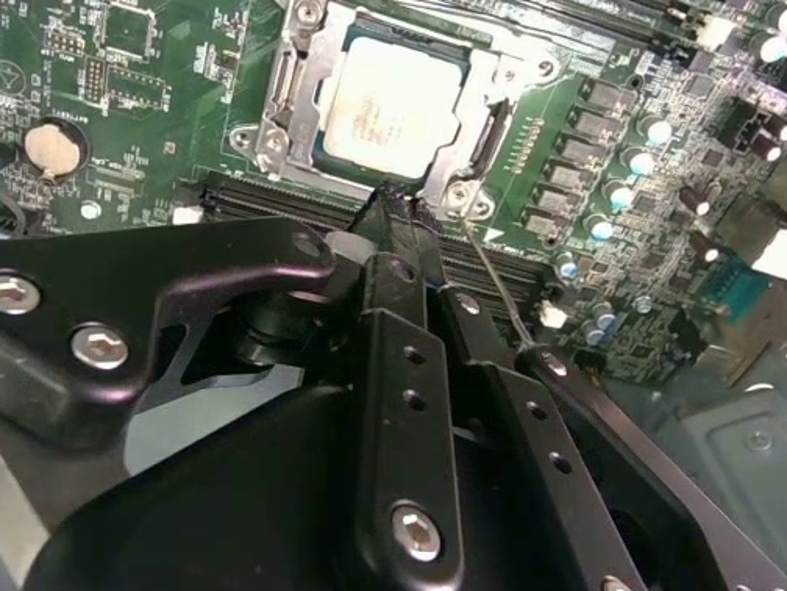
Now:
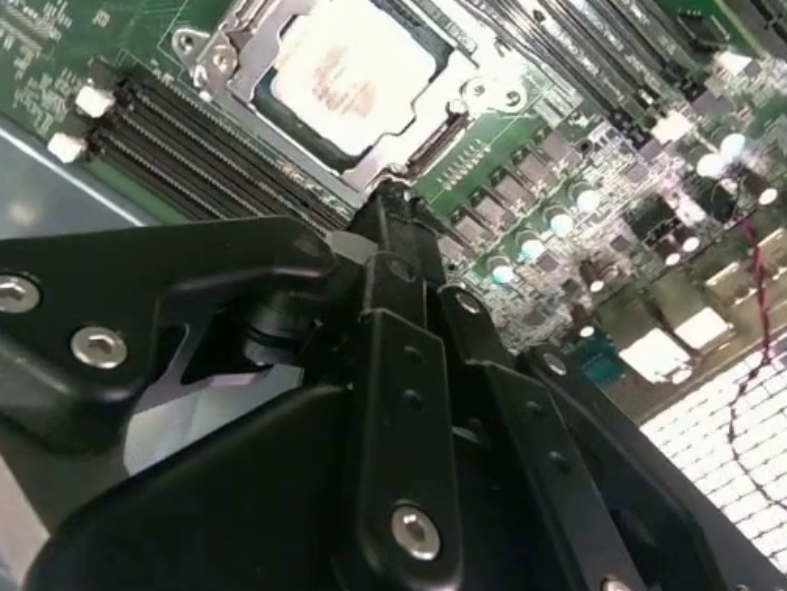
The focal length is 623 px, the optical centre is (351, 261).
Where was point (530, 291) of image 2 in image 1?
[638, 236]
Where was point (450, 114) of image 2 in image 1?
[492, 107]
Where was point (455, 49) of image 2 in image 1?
[472, 48]
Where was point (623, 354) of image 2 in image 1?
[757, 265]
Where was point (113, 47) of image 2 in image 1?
[187, 167]
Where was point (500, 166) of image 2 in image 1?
[559, 132]
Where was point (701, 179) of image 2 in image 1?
[773, 64]
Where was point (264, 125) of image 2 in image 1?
[332, 181]
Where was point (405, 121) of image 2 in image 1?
[453, 129]
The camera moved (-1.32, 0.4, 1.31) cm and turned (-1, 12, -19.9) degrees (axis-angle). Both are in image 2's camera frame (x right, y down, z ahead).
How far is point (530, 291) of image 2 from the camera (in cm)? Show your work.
Match in image 1: (638, 236)
Lens distortion: small
With the camera's turn undone = (638, 236) rotated by (1, -12, 19.9) degrees = (488, 298)
Shift in x = 488 − 530 = -42 px
Pixels from centre = 488 − 351 = 137 px
Depth = (focal length × move right − pixels from centre × move ahead) ÷ shift = (623 × (-1.32) − 137 × 1.31) ÷ (-42) = (-822.36 − 179.47) ÷ (-42) = -1001.83 ÷ (-42) = 23.9 cm
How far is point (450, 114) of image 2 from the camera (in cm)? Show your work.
Match in image 1: (492, 107)
Lens distortion: small
With the camera's turn undone = (492, 107) rotated by (1, -12, 19.9) degrees = (406, 134)
Shift in x = 406 − 450 = -44 px
Pixels from centre = 406 − 351 = 55 px
Depth = (focal length × move right − pixels from centre × move ahead) ÷ shift = (623 × (-1.32) − 55 × 1.31) ÷ (-44) = (-822.36 − 72.05) ÷ (-44) = -894.41 ÷ (-44) = 20.3 cm
